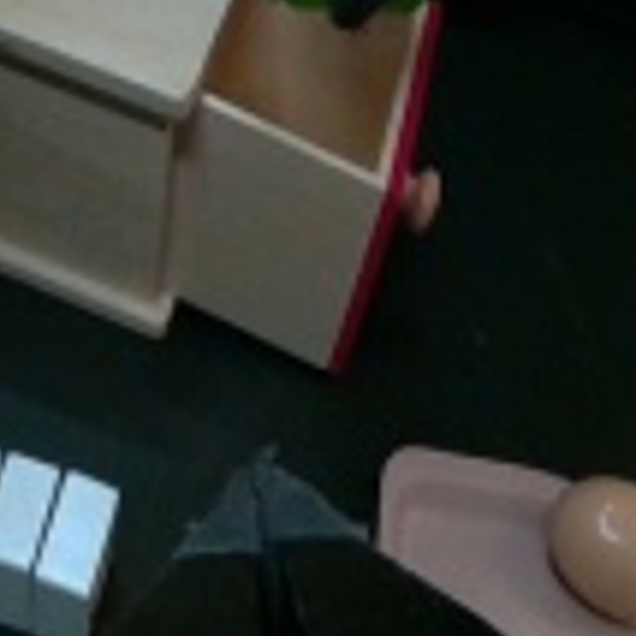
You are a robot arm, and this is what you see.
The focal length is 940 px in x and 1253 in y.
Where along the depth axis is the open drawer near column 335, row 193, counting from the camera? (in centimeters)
43.5 cm.
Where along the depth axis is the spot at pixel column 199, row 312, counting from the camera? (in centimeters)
51.7 cm.
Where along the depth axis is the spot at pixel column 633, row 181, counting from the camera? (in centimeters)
66.2 cm.
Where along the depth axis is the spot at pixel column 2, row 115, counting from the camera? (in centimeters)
44.3 cm.
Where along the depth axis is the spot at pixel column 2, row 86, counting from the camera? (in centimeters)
43.1 cm.
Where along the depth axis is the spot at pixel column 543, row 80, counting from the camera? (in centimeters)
70.1 cm.
